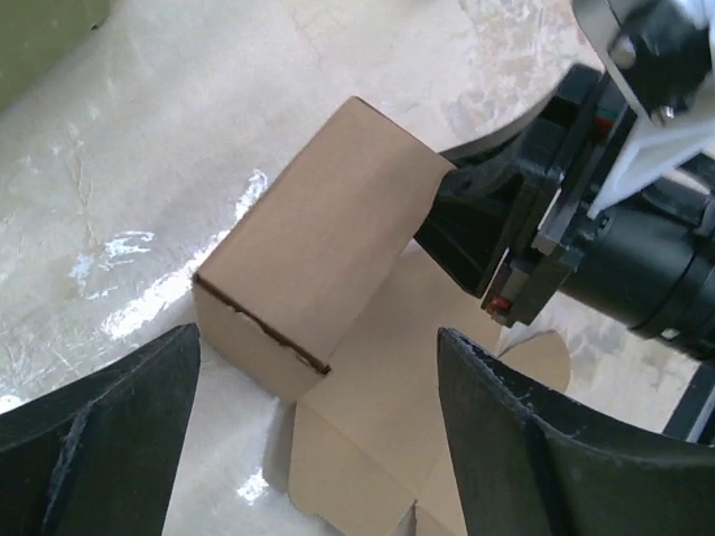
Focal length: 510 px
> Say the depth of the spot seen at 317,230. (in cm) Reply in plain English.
Looks like 19.7 cm.
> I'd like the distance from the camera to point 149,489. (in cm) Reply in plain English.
About 10.9 cm.
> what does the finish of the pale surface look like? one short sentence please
it's shiny and mottled, with uneven blotches and streaks.
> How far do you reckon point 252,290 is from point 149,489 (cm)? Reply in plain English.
Roughly 8.6 cm in a straight line.
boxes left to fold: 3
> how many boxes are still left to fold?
3 boxes
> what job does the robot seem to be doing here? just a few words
folding a cardboard box
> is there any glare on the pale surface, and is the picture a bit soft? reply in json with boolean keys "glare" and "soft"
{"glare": true, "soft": true}
